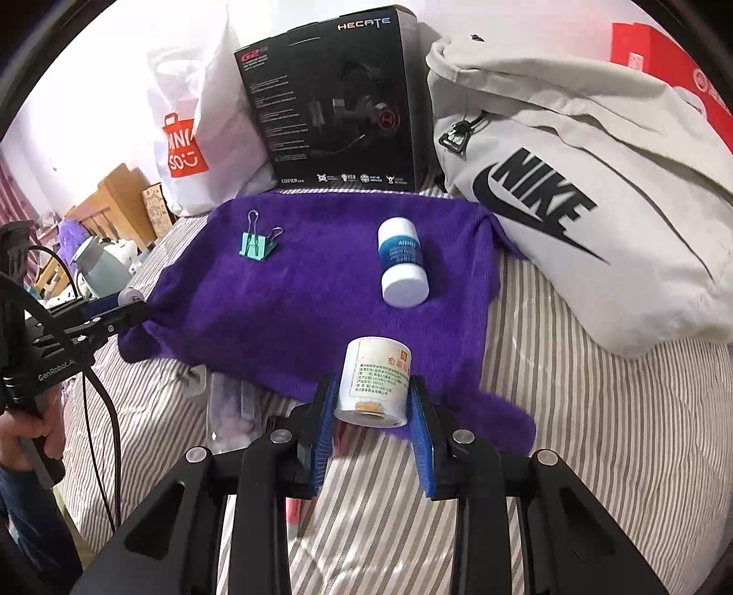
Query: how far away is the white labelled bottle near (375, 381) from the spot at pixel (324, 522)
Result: 12.5 centimetres
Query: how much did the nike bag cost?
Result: i can't tell what the bag cost from a photo.
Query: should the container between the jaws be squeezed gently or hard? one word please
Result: gently
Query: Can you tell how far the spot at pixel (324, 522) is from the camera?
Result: 14.4 centimetres
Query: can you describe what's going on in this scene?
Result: a gripper is holding a white cylindrical container with printed text over a striped bed cover. a purple cloth is spread out with a teal binder clip and a white bottle with a blue label on it, and behind it are a white plastic bag, a black hecate box and a pale nike bag. on the left, someone's hand is holding another black gripper device.
